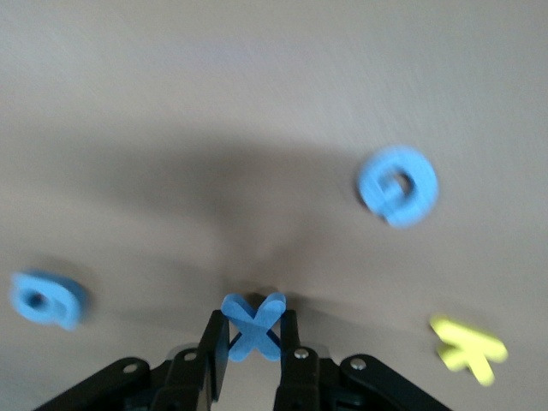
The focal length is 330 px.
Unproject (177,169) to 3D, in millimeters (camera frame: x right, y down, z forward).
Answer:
(-45, -17, 152)

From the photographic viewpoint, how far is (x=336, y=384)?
4.25 inches

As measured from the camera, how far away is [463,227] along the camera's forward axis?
148 mm

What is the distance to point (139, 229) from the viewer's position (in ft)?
0.52

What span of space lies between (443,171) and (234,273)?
0.11 meters

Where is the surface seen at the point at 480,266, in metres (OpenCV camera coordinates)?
(0.094, 0.027, 0.150)

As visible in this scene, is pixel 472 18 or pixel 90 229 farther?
pixel 90 229

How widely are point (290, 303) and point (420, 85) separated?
114 millimetres

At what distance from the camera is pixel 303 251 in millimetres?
155

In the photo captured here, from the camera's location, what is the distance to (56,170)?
0.16 metres

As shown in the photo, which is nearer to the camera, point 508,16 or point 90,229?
point 508,16

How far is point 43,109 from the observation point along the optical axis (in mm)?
151

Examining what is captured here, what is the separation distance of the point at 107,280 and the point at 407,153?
153 mm

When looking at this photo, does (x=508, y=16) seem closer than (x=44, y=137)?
Yes

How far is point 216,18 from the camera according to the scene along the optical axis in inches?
5.48

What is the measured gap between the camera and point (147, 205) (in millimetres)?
156

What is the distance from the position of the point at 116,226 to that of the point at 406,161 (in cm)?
13.6
